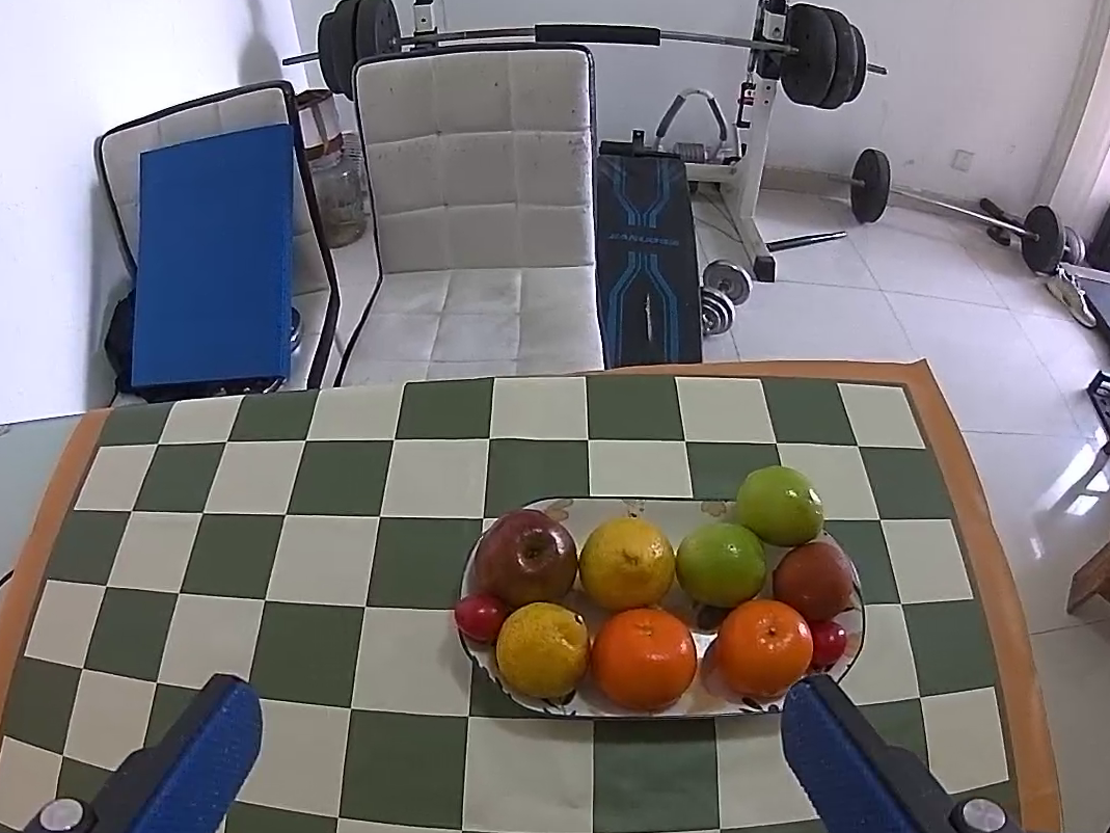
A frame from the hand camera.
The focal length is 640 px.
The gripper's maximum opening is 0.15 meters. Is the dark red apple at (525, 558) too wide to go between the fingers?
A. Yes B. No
B
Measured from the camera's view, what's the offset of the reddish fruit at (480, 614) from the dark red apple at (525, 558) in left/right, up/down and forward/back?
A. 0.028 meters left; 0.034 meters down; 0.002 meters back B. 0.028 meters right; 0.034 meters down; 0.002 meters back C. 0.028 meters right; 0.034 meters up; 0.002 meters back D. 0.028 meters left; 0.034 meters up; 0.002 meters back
A
